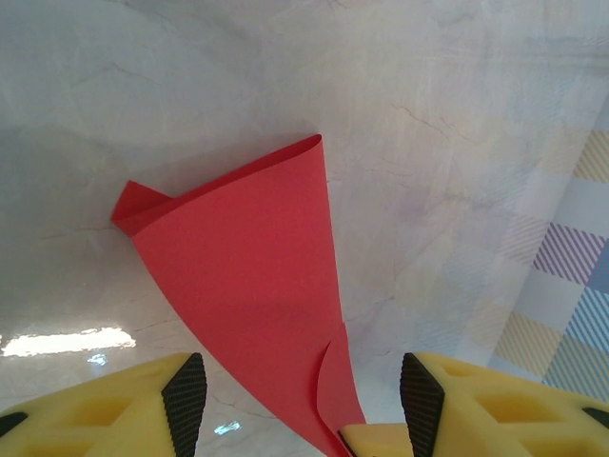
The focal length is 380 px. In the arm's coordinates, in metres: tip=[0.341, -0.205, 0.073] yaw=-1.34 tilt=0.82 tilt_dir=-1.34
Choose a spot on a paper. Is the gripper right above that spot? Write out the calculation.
Paper: at (249, 286)
Where the gripper would land: (190, 291)
Error right in the picture ≈ 0.023 m
Error up in the picture ≈ -0.010 m
Picture right, in the arm's axes = (cos(yaw), sin(yaw)) = (cos(-1.34), sin(-1.34)) = (0.229, -0.973)
Picture up, in the arm's axes = (-sin(yaw), cos(yaw)) = (0.973, 0.229)
Move = error right × picture right + error up × picture up = 0.023 × (0.229, -0.973) + (-0.010) × (0.973, 0.229) = (-0.004, -0.025) m
New position = tip + move = (0.341, -0.205) + (-0.004, -0.025) = (0.337, -0.230) m
Distance to move = √((-0.004)² + (-0.025)²) = 0.025 m
Lined up (within 0.02 m)? 0.025 ≥ 0.02, so no
